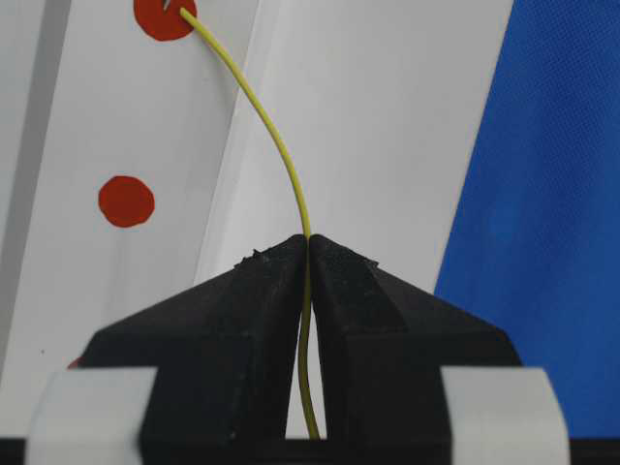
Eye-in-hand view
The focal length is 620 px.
Camera distance of point 280,79 in mm? Tell me briefly.
Answer:
Roughly 209 millimeters from the viewpoint.
Between point 118,37 and point 557,29, which is nearer the lens? Answer in a sentence.
Answer:
That's point 118,37.
I'd like the distance from the camera to point 533,119. Use mm. Tell me briefly.
Answer:
Estimated at 228 millimeters.
Need depth of point 496,181 from the camera. Use mm. Answer in a sentence.
Answer:
That's 231 millimeters.
what is distance of point 140,235 to the camera
Use mm. Answer in a sentence.
Answer:
It's 198 millimeters away.
